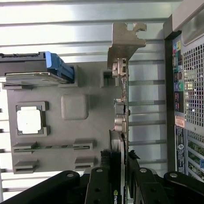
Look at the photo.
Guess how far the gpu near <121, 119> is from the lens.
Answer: 0.147m
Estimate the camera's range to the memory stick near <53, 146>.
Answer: 0.330m
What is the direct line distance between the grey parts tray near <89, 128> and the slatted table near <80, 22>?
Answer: 0.205m
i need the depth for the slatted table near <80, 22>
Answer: 0.336m
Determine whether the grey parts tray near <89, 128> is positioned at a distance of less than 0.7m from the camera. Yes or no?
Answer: yes
